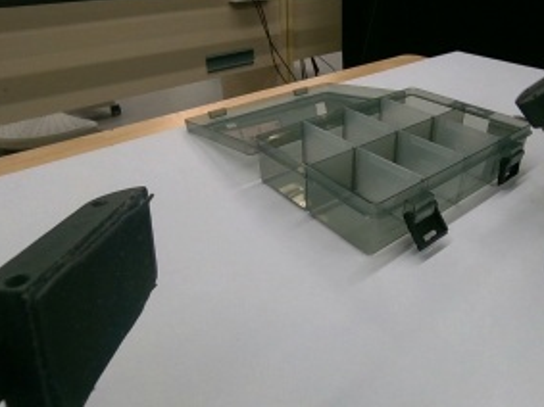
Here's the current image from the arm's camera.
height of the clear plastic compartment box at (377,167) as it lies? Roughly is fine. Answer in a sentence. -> It stands 4 cm high.
